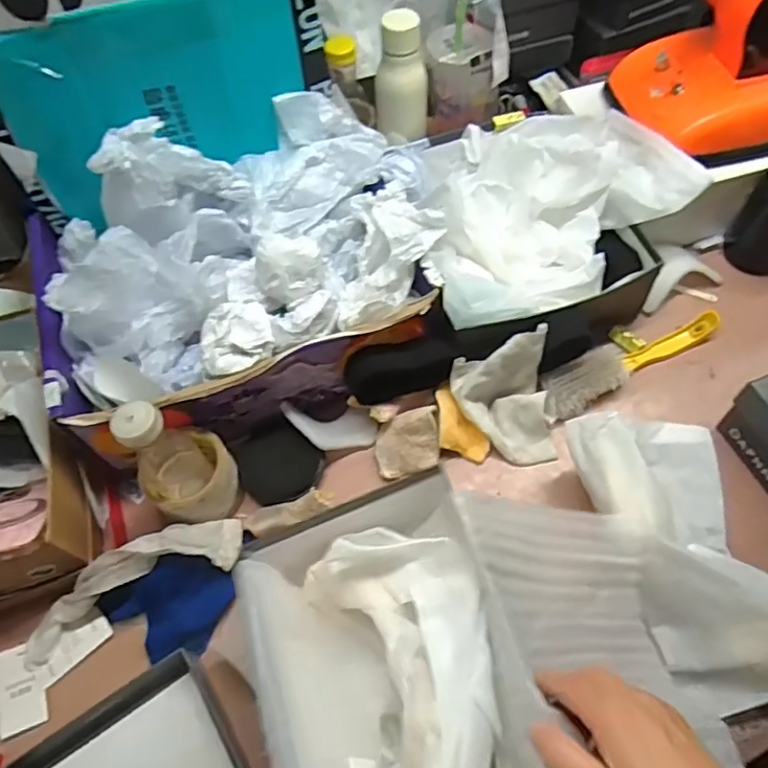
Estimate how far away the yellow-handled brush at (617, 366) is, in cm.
71.5
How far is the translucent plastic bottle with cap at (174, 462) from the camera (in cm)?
60.0
